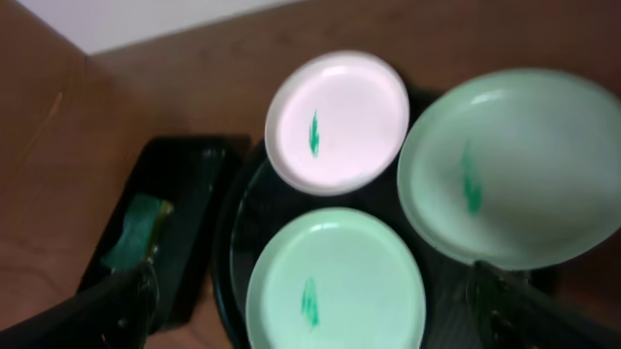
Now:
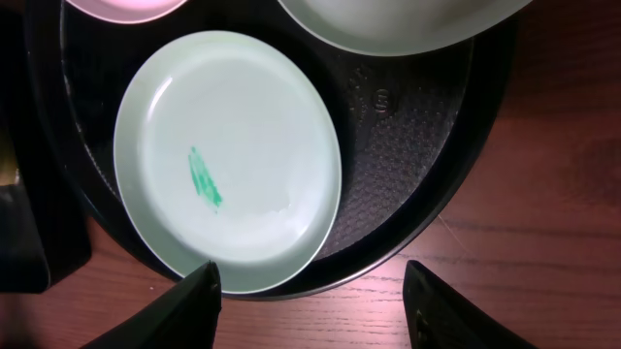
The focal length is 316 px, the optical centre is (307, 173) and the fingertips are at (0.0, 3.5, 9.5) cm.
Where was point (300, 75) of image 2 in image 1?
[407, 257]
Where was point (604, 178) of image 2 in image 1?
out of view
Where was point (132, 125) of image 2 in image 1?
[276, 248]
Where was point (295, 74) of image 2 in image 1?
[404, 255]
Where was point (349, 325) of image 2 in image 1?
out of view
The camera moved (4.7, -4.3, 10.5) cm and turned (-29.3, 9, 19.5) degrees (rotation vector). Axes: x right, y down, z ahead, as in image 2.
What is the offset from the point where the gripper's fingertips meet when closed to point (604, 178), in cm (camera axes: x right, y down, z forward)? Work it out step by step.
In image 1: out of view, so can't triangulate
Depth by eye ≈ 16.8 cm
Right of the camera ≈ 16.0 cm
Down from the camera ≈ 0.3 cm
From the fingertips = (right, down, depth) - fingertips = (16.0, 0.3, 16.8) - (0.0, 3.5, 9.5) = (16.0, -3.2, 7.3) cm
If I closed now, would that point be between the fingertips? no
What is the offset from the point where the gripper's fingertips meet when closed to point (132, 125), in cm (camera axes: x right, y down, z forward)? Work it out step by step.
In image 1: (276, 248)
Lens distortion: small
Without the rotation = (276, 248) rotated by (29.3, -9, -19.5) degrees = (224, 101)
Shift in x = 224 - 132 = 92 px
Pixels from centre = 224 - 307 = -83 px
Depth = (focal length × move right - pixels from centre × move ahead) / shift = (316 × 4.7 - (-83) × 10.5) / 92 = (1485.2 - (-871.5)) / 92 = 2356.7 / 92 = 25.6 cm
Right of the camera ≈ -14.3 cm
Down from the camera ≈ -3.9 cm
From the fingertips = (right, down, depth) - fingertips = (-14.3, -3.9, 25.6) - (0.0, 3.5, 9.5) = (-14.3, -7.4, 16.1) cm
If I closed now, would that point be between the fingertips? no
